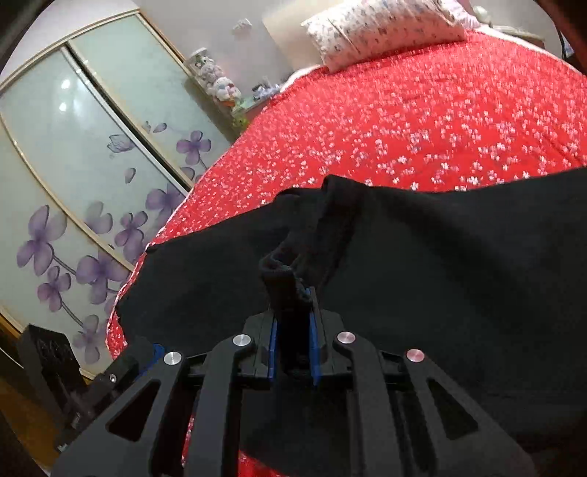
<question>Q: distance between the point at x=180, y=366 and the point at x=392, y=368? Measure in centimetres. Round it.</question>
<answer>7</answer>
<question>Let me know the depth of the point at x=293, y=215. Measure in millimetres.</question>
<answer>257</answer>
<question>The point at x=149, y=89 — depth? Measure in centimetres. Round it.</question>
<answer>133</answer>
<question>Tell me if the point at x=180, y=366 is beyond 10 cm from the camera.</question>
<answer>No</answer>
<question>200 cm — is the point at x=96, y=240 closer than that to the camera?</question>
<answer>Yes</answer>
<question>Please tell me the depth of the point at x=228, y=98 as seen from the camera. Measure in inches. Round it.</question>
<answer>66</answer>
